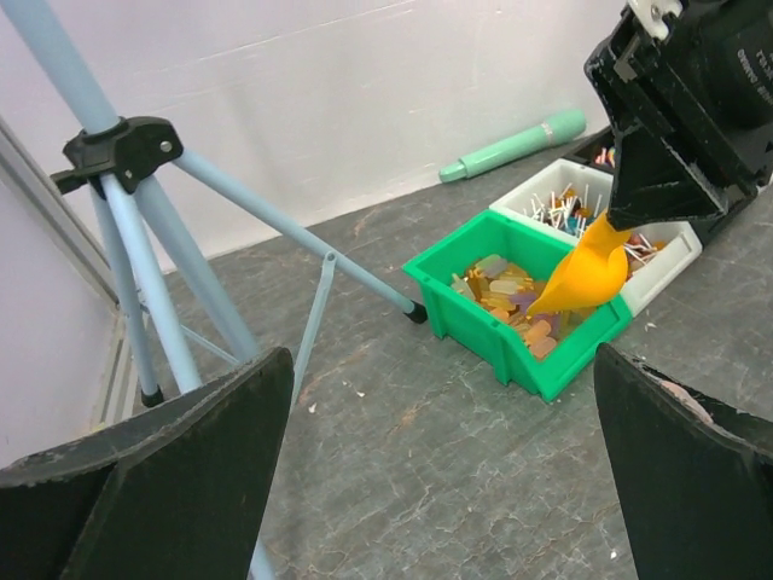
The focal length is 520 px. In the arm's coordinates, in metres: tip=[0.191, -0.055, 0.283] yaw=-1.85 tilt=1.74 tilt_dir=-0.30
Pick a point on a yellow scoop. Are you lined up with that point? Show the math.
Yellow scoop: at (591, 274)
Where the gripper would land if lowered vertically: below the picture
Error right in the picture ~ 0.080 m
Error up in the picture ~ 0.178 m
Picture right, in the arm's axes = (cos(yaw), sin(yaw)) = (cos(-1.85), sin(-1.85)) = (-0.276, -0.961)
Picture up, in the arm's axes = (-sin(yaw), cos(yaw)) = (0.961, -0.276)
Move = error right * picture right + error up * picture up = 0.080 * (-0.276, -0.961) + 0.178 * (0.961, -0.276) = (0.149, -0.126) m
Target = tip + move = (0.191, -0.055) + (0.149, -0.126) = (0.340, -0.181) m
Distance to move = sqrt(0.149**2 + (-0.126)**2) = 0.195 m
Lined up (within 0.02 m)? 0.195 >= 0.02, so no
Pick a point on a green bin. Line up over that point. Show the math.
Green bin: at (490, 235)
Where the gripper would land if lowered vertically: below the picture
Error right in the picture ~ 0.013 m
Error up in the picture ~ 0.352 m
Picture right, in the arm's axes = (cos(yaw), sin(yaw)) = (cos(-1.85), sin(-1.85)) = (-0.276, -0.961)
Picture up, in the arm's axes = (-sin(yaw), cos(yaw)) = (0.961, -0.276)
Move = error right * picture right + error up * picture up = 0.013 * (-0.276, -0.961) + 0.352 * (0.961, -0.276) = (0.335, -0.110) m
Target = tip + move = (0.191, -0.055) + (0.335, -0.110) = (0.526, -0.165) m
Distance to move = sqrt(0.335**2 + (-0.110)**2) = 0.353 m
Lined up to begin with (within 0.02 m)? 0.353 >= 0.02, so no
